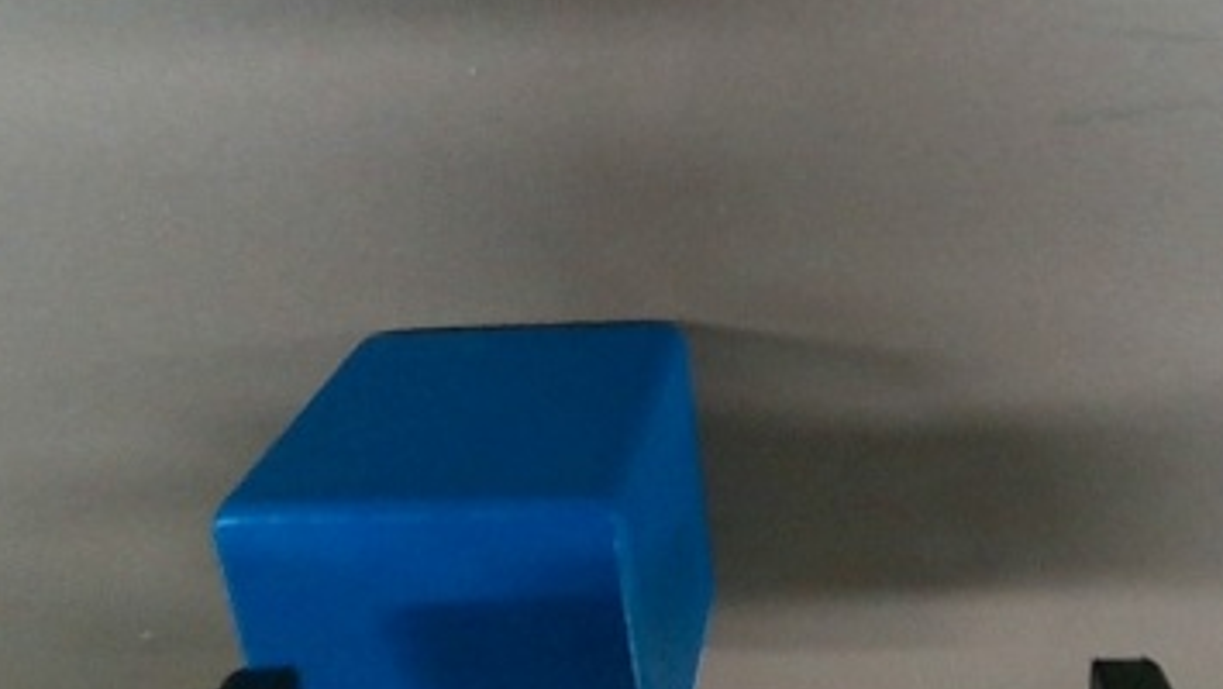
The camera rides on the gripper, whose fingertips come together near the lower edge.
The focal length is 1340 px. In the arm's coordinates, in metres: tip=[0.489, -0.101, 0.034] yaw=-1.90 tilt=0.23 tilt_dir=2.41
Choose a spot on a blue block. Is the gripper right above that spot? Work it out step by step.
Blue block: at (470, 546)
Where the gripper would land: (737, 502)
Gap right in the picture ≈ -0.025 m
Gap up in the picture ≈ 0.022 m, ignoring height (the point only appears below the landing spot because of the viewpoint)
Picture right, in the arm's axes = (cos(yaw), sin(yaw)) = (cos(-1.90), sin(-1.90)) = (-0.323, -0.946)
Picture up, in the arm's axes = (-sin(yaw), cos(yaw)) = (0.946, -0.323)
Move = gap right * picture right + gap up * picture up = -0.025 * (-0.323, -0.946) + 0.022 * (0.946, -0.323) = (0.029, 0.017) m
Target = tip + move = (0.489, -0.101) + (0.029, 0.017) = (0.518, -0.084) m
Length of the move = sqrt(0.029^2 + 0.017^2) = 0.034 m
Lined up (within 0.02 m)? 0.034 >= 0.02, so no
